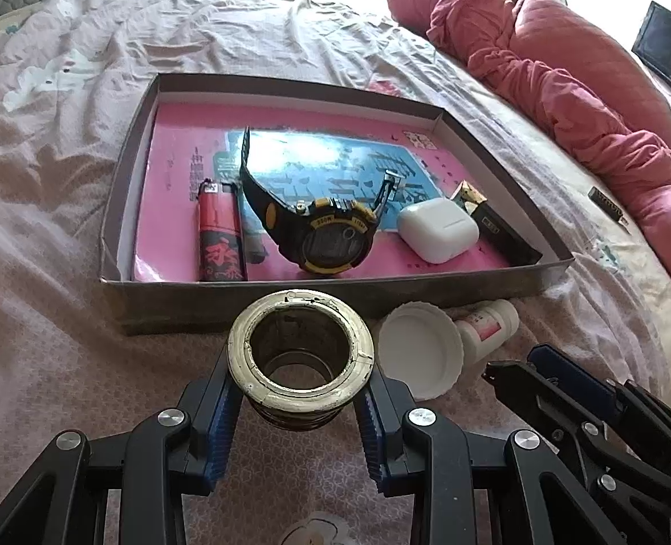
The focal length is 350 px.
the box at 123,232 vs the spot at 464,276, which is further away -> the spot at 464,276
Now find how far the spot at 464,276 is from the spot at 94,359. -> around 7.1 inches
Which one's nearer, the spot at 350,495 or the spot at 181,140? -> the spot at 350,495
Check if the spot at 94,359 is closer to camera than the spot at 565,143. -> yes
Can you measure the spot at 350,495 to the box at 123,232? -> around 6.3 inches
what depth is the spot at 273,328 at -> around 4.3 inches
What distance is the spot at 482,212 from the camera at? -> around 9.8 inches
